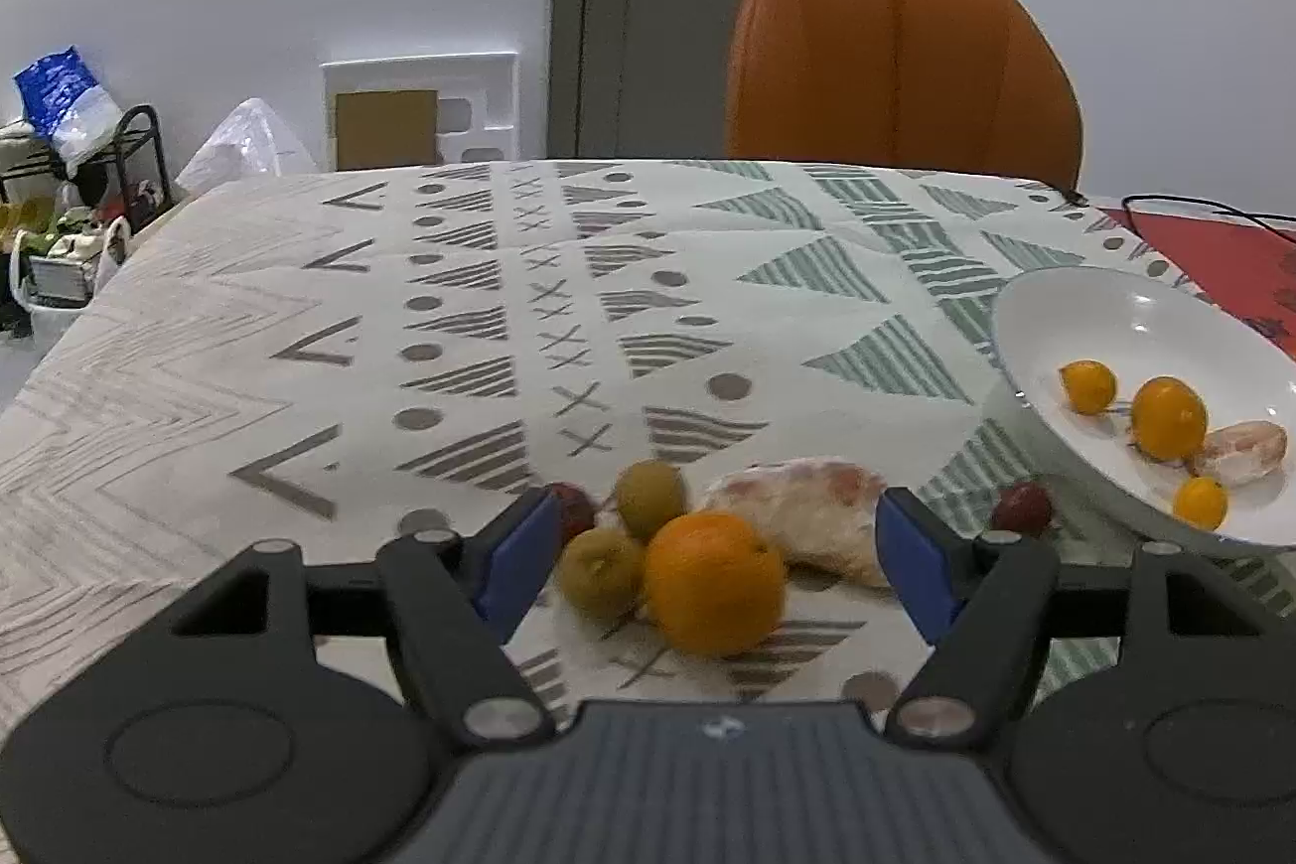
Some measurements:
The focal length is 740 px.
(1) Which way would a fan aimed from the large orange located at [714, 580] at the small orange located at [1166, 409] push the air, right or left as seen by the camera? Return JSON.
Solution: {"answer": "right"}
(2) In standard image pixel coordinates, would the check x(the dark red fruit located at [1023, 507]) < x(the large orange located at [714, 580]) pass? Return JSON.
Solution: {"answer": "no"}
